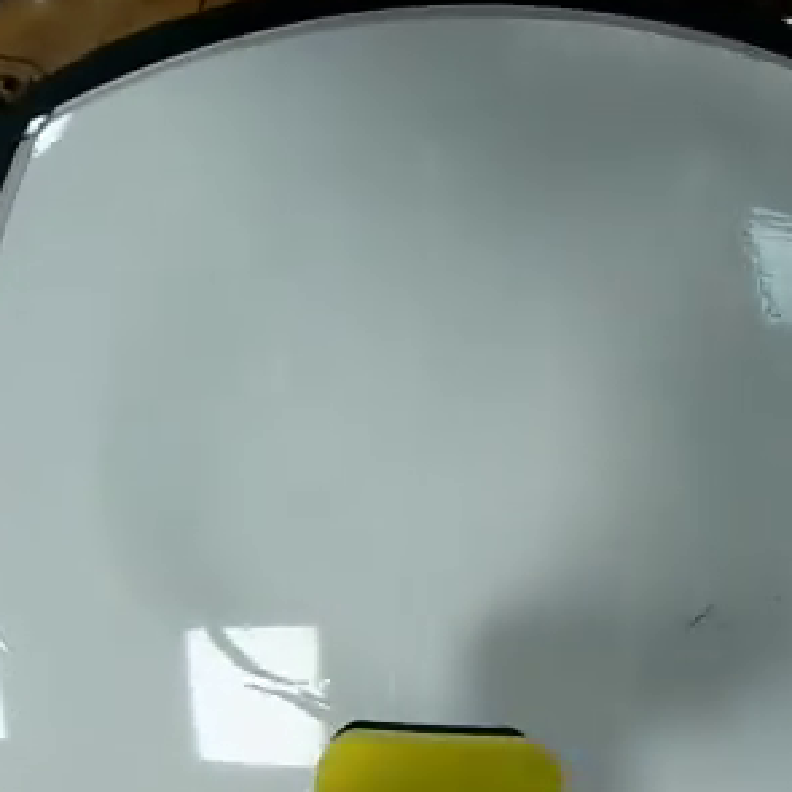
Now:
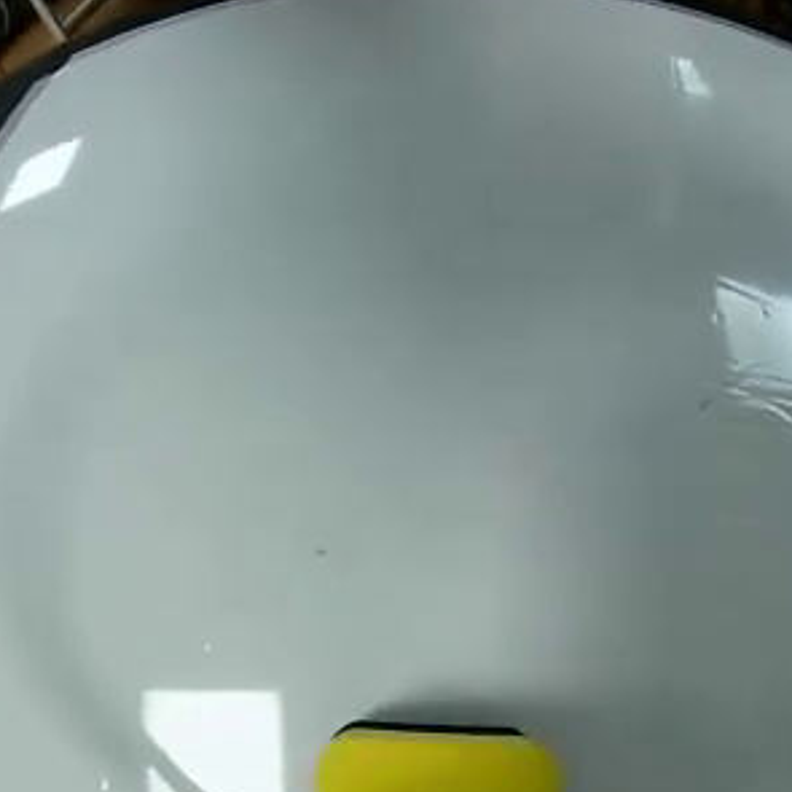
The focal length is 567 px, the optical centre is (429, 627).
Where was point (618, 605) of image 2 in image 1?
[609, 780]
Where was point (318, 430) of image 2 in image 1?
[389, 653]
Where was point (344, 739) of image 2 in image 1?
moved
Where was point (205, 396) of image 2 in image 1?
[290, 613]
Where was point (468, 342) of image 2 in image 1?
[508, 573]
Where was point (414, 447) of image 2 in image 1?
[465, 670]
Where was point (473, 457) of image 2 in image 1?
[510, 678]
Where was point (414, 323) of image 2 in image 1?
[462, 553]
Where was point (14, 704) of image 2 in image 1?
out of view
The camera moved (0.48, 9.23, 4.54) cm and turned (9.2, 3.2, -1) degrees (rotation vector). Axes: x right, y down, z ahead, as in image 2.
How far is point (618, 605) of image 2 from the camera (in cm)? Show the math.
Same point in image 1: (609, 780)
Lens distortion: too large to triangulate
Depth by eye ~ 13.9 cm
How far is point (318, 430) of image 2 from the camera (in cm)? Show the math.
Same point in image 1: (389, 653)
Lens distortion: too large to triangulate
Depth by eye ~ 14.4 cm
